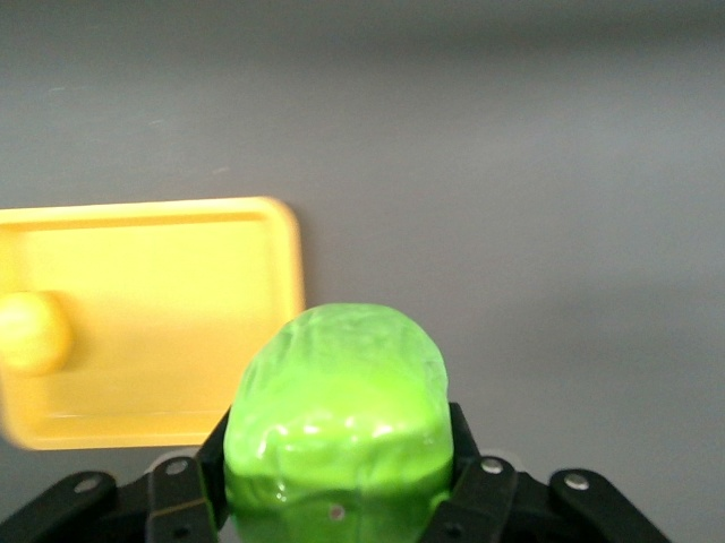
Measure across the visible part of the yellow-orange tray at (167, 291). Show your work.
True span ≈ 26.2 cm
Opposite edges: (147, 204), (155, 445)
Apparent span = √((155 − 147)² + (445 − 204)²) = 241 px
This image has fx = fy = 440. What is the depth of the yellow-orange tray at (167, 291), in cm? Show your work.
Distance from the camera = focal length × true span / apparent span = 440 × 26.2 / 241 = 47.8 cm
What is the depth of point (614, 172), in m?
0.456
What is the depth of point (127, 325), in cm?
48.3
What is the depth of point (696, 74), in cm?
44.1
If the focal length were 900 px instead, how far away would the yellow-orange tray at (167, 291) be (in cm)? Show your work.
Distance from the camera = focal length × true span / apparent span = 900 × 26.2 / 241 = 97.8 cm
